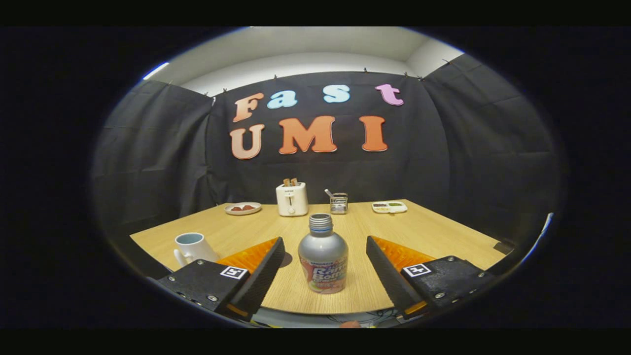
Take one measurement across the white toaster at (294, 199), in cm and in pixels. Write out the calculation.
Real size ≈ 13.6 cm
Edge pixels: (277, 202), (307, 197)
Size in the image = √((307 - 277)² + (202 - 197)²) = 30 px
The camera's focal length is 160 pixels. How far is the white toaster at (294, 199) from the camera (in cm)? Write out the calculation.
Depth = focal length × real size / size in the image = 160 × 13.6 / 30 = 72.5 cm
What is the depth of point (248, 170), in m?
1.009
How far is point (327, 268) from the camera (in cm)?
18.3
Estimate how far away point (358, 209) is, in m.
0.754
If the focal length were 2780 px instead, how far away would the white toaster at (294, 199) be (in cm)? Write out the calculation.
Depth = focal length × real size / size in the image = 2780 × 13.6 / 30 = 1260.3 cm
